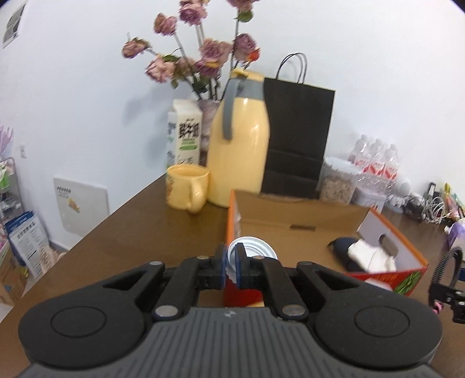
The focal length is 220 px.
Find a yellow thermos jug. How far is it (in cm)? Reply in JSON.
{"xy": [239, 134], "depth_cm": 43.9}
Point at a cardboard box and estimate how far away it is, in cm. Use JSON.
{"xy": [299, 228], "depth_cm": 44.4}
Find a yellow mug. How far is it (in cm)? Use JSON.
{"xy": [186, 180], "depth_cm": 43.6}
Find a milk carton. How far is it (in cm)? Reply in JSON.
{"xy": [184, 117], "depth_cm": 51.9}
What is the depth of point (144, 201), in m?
0.478
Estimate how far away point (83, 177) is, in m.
0.857
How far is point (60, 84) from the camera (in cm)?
69.9
